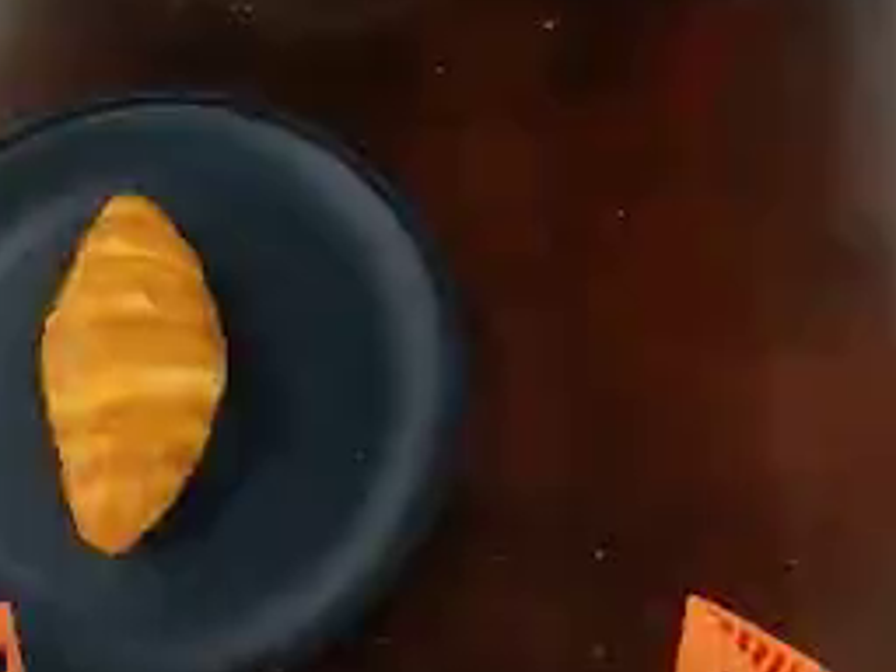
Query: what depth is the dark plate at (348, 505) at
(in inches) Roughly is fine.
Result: 13
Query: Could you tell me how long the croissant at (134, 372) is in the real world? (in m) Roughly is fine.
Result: 0.14
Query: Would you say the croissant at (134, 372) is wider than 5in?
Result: no
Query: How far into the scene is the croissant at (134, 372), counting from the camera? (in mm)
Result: 301
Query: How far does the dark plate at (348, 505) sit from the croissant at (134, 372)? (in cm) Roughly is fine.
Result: 9
